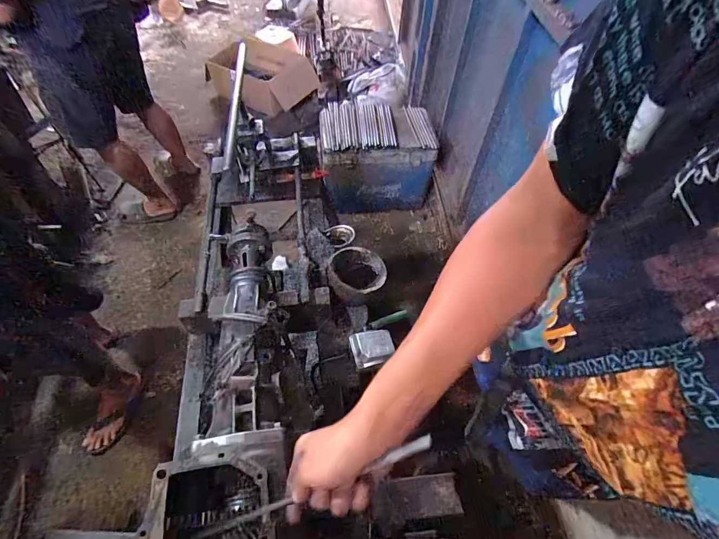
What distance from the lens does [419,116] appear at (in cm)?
166.5

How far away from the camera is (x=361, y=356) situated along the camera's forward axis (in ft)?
2.441

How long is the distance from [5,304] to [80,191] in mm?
738

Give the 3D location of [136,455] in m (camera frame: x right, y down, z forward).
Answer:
(-0.757, 0.632, 1.287)

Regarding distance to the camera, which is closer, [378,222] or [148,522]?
[148,522]

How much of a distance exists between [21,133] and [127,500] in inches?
62.65

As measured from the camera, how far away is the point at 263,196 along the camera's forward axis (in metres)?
1.022

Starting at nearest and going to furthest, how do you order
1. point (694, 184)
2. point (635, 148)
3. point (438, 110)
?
point (694, 184)
point (635, 148)
point (438, 110)

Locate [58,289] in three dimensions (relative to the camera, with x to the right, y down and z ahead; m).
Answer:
(-1.176, 0.079, 1.482)

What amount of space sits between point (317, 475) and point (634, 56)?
37.3 centimetres

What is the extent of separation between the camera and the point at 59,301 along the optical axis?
1458 millimetres

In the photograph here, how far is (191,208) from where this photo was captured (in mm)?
1941

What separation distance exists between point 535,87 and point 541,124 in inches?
4.60

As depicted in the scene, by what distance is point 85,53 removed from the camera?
1.468m

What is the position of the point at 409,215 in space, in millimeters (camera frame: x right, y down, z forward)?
(254, -279, 1945)

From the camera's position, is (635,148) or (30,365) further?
(30,365)

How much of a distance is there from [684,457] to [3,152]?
7.735 feet

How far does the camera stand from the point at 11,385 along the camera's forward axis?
4.176ft

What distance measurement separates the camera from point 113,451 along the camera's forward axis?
127.8cm

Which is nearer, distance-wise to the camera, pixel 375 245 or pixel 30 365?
pixel 30 365

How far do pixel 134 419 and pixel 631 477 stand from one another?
60.63 inches

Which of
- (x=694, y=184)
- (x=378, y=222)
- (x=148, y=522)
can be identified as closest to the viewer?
(x=694, y=184)

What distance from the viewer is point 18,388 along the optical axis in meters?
1.279
